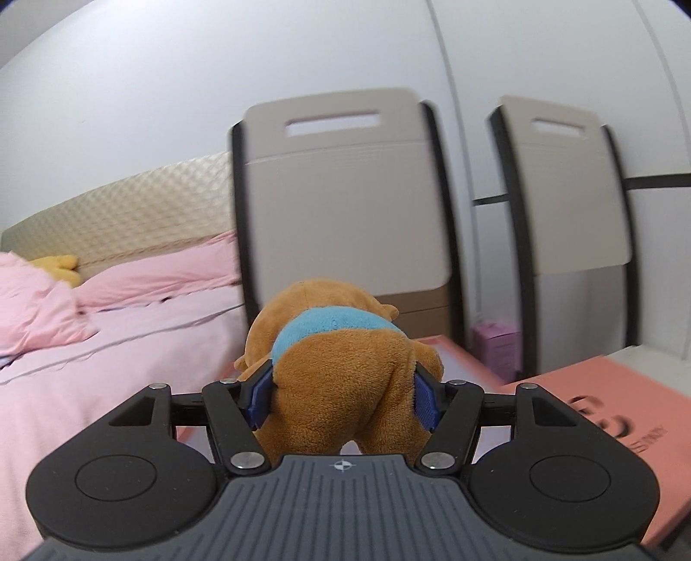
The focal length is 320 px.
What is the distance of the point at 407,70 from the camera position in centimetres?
120.3

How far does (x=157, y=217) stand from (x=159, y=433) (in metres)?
1.303

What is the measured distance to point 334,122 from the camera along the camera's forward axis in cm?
46.9

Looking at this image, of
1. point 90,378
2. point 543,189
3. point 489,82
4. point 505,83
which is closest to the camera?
point 90,378

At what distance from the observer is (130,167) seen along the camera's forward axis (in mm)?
1159

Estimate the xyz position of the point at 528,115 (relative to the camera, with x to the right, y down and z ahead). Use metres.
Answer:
(0.338, -0.320, 0.455)

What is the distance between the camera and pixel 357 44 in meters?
1.169

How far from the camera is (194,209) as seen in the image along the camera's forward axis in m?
1.135

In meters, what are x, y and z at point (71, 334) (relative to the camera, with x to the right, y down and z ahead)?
(-0.515, 0.084, 0.448)

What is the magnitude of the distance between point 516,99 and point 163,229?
1229mm

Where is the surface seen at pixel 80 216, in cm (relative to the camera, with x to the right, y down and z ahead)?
(-119.7, -33.7, 108.5)

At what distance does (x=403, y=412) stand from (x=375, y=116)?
0.480 metres

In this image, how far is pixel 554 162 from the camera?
0.458 meters

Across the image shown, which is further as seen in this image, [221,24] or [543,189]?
[221,24]

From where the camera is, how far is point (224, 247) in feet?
2.977

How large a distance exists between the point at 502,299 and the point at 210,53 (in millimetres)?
1715

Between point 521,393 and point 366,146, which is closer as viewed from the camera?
point 521,393

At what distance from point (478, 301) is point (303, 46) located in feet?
4.669

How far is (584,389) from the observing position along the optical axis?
34.4cm

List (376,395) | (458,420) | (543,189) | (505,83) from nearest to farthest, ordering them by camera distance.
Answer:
(458,420) < (376,395) < (543,189) < (505,83)

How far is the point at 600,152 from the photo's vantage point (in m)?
0.462

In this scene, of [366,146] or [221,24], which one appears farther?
[221,24]

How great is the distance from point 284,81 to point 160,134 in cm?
60.2
